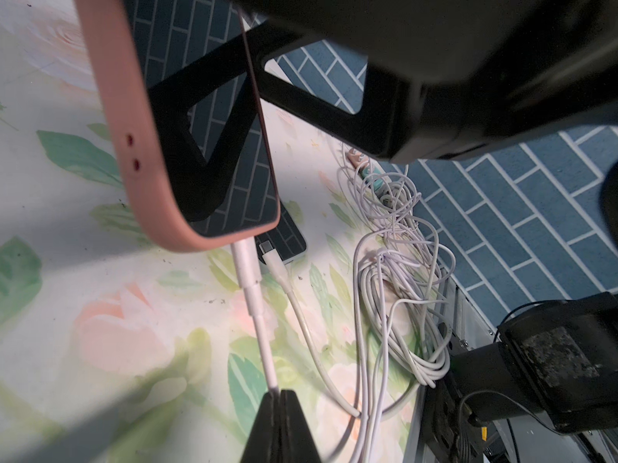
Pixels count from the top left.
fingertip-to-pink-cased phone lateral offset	left by 3 centimetres
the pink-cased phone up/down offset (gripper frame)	up by 8 centimetres
